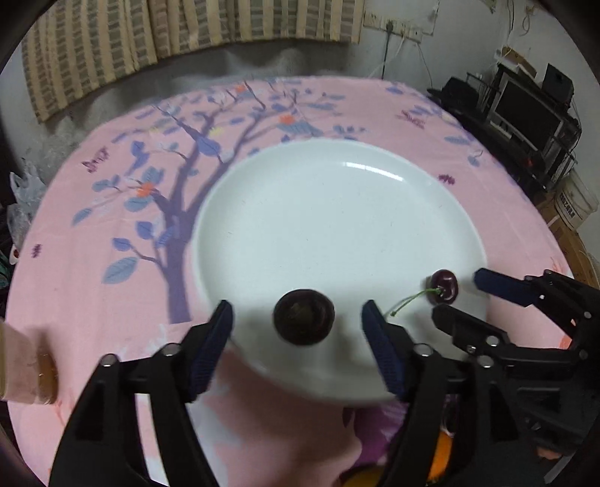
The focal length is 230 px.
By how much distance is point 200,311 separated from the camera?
16.0 cm

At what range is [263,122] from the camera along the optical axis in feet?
1.03

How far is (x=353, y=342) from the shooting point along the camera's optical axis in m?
0.15

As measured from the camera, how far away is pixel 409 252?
19.6 centimetres

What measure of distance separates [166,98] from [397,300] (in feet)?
3.48

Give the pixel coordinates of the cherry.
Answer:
(444,287)

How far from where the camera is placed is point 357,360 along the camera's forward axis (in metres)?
0.14

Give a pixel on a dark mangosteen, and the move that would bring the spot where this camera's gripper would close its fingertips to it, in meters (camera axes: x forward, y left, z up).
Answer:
(304, 321), offset (0.001, -0.005, -0.009)

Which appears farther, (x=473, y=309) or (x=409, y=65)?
(x=409, y=65)

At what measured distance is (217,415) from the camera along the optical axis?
12.0 cm

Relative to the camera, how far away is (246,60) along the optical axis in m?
0.69

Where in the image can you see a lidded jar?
(23, 367)

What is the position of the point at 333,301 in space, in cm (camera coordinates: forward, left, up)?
(16.8, -2.8, -4.0)

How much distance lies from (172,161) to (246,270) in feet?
0.67

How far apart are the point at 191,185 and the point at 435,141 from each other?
0.40m

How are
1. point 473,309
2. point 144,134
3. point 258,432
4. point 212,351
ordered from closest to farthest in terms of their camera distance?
point 212,351
point 258,432
point 473,309
point 144,134

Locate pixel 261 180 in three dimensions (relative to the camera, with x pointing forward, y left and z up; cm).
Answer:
(21.9, 3.5, 6.5)

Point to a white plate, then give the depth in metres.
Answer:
[338, 157], 0.244 metres

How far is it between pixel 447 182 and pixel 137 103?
1103 mm

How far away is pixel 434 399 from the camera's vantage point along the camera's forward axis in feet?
0.15

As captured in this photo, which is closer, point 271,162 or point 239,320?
point 239,320
